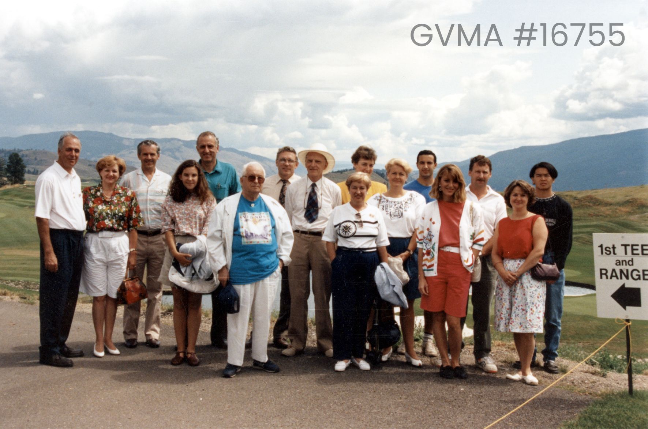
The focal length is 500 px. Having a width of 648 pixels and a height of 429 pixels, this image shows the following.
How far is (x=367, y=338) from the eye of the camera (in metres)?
5.43

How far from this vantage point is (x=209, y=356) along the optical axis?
18.2 feet

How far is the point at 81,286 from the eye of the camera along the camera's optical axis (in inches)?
212

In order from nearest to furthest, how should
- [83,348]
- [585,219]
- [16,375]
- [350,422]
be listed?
[350,422]
[16,375]
[83,348]
[585,219]

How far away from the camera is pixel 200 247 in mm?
4953

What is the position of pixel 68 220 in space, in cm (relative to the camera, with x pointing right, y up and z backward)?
(-257, -6, -498)

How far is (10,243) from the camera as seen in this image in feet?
61.6

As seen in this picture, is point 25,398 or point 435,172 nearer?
point 25,398

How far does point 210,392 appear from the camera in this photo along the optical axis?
14.4ft

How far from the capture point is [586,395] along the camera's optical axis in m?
4.52

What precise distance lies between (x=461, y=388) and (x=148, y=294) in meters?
3.63

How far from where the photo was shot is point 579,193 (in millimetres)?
15484

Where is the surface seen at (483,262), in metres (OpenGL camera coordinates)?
(1.70, -0.51, -5.28)

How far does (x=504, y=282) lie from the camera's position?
195 inches

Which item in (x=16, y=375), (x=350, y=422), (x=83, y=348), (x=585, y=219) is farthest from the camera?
(x=585, y=219)

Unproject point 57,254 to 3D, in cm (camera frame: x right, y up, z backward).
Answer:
(-269, -40, -500)

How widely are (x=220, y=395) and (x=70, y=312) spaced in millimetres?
2101

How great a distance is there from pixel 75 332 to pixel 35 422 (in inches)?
119

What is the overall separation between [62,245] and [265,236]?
2071 mm

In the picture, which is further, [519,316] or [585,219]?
[585,219]

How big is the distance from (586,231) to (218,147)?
16.4 metres

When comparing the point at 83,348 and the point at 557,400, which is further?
the point at 83,348

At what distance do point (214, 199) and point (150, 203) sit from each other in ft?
3.12
